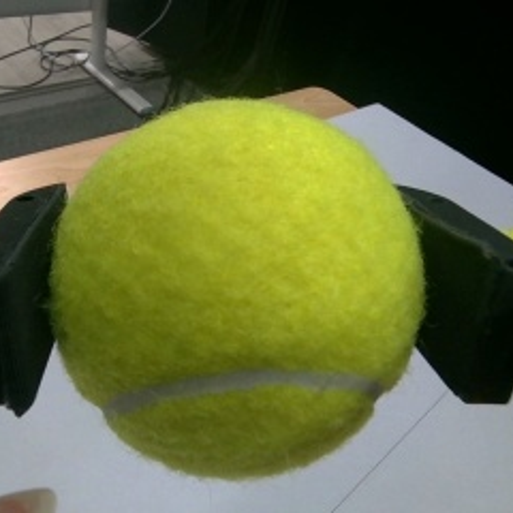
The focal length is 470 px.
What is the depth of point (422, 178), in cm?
53.3
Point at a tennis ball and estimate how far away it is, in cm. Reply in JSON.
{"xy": [236, 276], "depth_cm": 5.2}
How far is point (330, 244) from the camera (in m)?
0.054
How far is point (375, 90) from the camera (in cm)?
138.4
